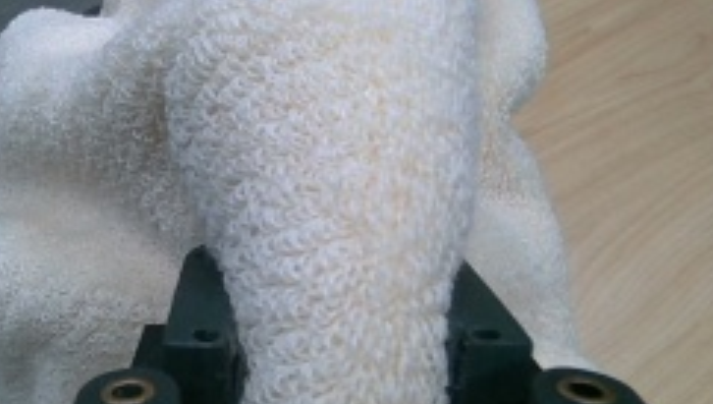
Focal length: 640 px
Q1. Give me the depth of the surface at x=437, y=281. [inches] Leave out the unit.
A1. 3.5

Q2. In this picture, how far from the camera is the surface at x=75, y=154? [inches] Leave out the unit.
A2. 5.1

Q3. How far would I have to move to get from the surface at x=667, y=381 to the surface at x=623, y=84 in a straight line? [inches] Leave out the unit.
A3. 10.0

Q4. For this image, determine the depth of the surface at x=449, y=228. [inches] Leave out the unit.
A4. 3.6

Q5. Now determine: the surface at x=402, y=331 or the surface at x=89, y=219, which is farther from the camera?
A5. surface at x=89, y=219

